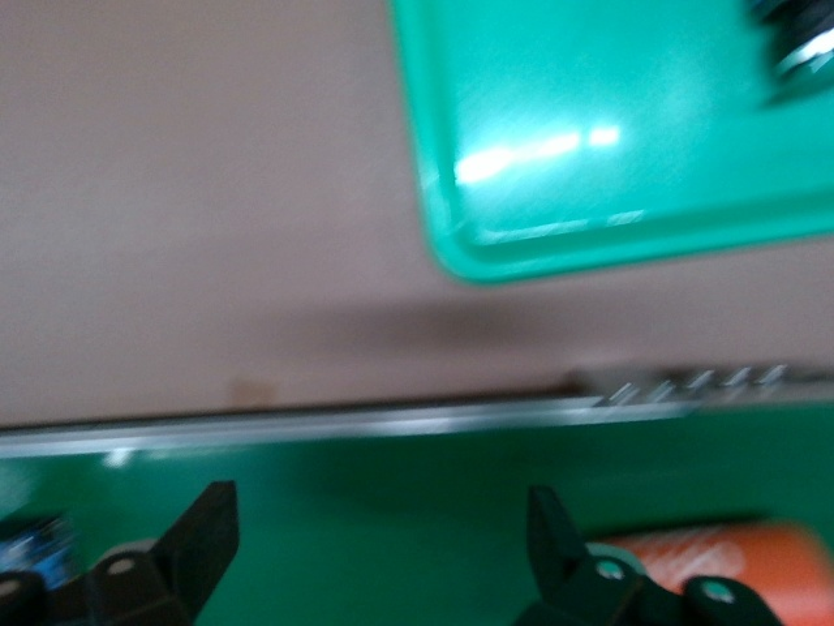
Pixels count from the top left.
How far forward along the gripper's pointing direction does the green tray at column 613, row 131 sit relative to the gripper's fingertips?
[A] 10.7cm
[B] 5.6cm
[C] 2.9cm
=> A
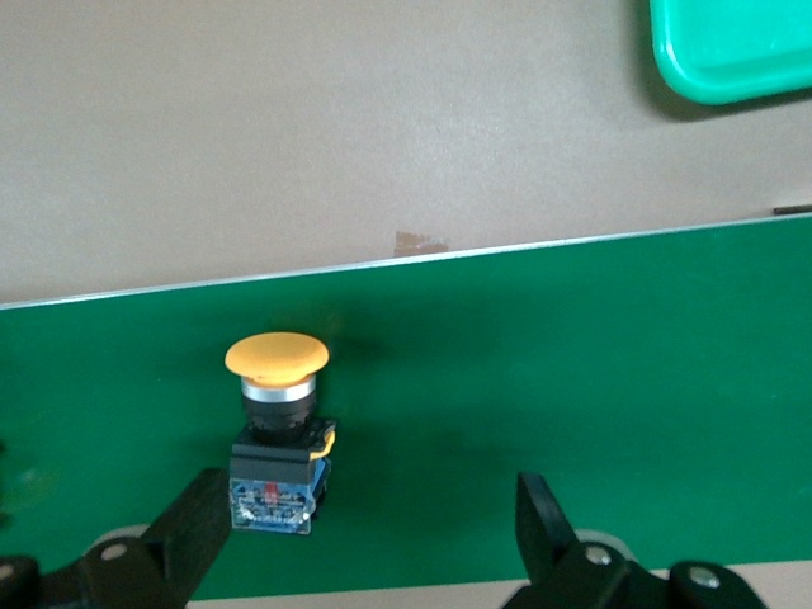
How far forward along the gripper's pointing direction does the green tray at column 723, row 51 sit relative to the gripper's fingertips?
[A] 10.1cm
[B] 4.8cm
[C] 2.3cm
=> A
